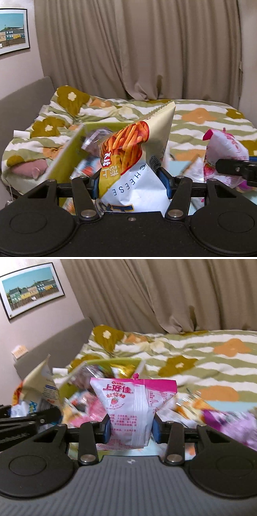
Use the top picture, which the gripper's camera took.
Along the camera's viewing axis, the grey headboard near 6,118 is 0.878 m out.
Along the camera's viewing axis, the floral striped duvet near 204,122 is 0.954 m out.
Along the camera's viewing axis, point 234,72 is 1.143 m out.
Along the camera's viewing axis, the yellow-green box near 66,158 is 0.347 m out.
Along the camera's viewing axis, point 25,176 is 0.705 m out.
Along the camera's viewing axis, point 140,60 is 1.277 m out.
